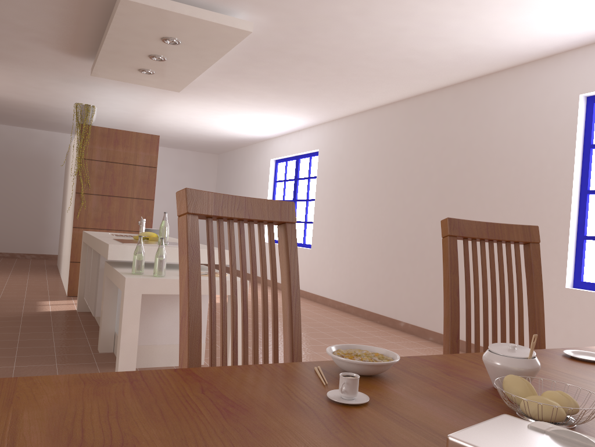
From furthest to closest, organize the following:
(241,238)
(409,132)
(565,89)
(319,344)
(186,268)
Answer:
(409,132) > (319,344) > (565,89) > (241,238) > (186,268)

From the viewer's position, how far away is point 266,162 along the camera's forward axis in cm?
905

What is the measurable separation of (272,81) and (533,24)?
8.64ft

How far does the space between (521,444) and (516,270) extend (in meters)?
1.15

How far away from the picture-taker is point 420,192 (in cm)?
534

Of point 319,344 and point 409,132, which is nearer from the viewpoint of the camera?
point 319,344

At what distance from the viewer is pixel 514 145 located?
431 cm

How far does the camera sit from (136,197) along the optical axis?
6.26 metres

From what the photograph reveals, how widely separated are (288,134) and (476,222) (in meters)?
6.95

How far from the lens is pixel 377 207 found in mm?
5987

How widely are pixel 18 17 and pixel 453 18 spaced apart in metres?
3.37

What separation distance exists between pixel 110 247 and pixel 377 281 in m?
3.39

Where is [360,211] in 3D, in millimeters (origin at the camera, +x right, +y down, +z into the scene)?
(772, -146, 6306)

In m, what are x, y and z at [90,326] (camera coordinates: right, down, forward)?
(-1.80, 0.90, 4.48)

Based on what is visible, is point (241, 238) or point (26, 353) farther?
point (26, 353)

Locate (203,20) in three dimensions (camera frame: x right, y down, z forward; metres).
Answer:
(-0.64, -1.39, 3.52)

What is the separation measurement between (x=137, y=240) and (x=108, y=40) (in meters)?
1.61

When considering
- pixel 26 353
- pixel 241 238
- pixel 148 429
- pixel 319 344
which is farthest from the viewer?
pixel 319 344

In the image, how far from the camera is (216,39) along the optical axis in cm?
387

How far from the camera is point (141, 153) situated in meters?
6.27

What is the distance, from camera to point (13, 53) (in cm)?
510

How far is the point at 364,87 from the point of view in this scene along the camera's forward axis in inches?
210

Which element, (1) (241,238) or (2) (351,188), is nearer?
(1) (241,238)
